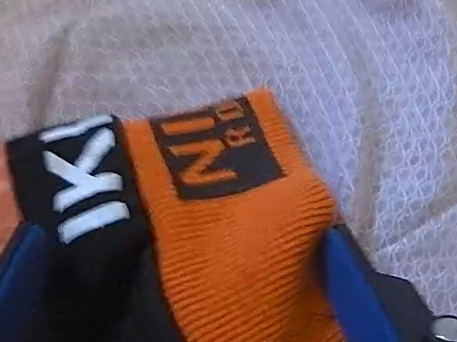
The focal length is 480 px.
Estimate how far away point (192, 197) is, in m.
0.121
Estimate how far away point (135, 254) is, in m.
0.114
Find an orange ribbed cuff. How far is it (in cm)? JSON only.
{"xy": [237, 209], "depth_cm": 11.7}
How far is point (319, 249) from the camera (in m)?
0.108
